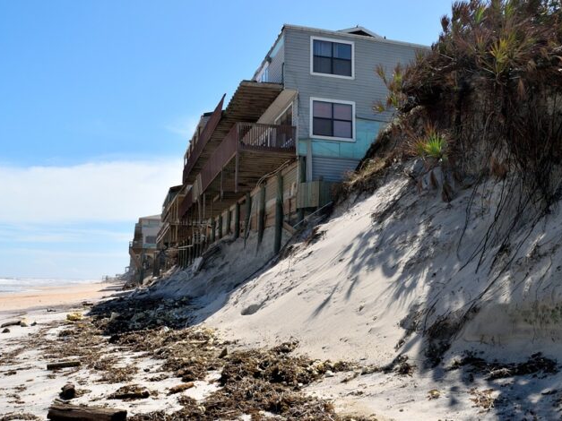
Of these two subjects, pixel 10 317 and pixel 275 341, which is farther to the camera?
pixel 10 317

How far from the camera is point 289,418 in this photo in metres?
4.86

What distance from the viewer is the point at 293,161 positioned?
19.1 meters

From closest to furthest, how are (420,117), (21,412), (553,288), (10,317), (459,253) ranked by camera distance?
1. (553,288)
2. (21,412)
3. (459,253)
4. (420,117)
5. (10,317)

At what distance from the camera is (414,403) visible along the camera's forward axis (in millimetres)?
4692

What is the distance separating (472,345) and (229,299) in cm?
868

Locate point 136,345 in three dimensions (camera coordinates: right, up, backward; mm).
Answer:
(-2821, -2638, -10486)

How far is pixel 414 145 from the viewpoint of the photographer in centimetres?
938

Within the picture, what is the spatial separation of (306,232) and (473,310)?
8.99 metres

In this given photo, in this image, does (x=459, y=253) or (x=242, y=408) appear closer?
(x=242, y=408)

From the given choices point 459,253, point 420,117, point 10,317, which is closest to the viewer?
point 459,253

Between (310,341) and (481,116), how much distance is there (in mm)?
4450

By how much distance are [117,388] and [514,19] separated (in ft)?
24.3

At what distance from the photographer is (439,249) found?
7401mm

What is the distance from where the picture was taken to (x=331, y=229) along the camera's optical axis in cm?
1234

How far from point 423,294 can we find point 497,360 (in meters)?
1.77

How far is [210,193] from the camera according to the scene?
25.6 metres

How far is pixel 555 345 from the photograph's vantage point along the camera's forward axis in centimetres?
470

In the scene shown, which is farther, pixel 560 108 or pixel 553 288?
pixel 560 108

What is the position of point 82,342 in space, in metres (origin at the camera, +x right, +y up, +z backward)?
(-4.35, -2.91, -11.79)

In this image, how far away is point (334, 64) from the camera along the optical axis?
20.1 metres

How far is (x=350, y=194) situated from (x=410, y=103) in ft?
11.7

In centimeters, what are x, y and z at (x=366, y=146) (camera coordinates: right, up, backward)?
(317, 239, -1990)
